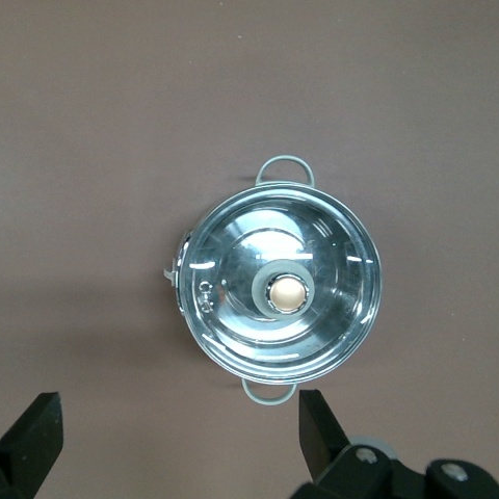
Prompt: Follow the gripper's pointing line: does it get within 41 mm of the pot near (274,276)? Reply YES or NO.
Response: NO

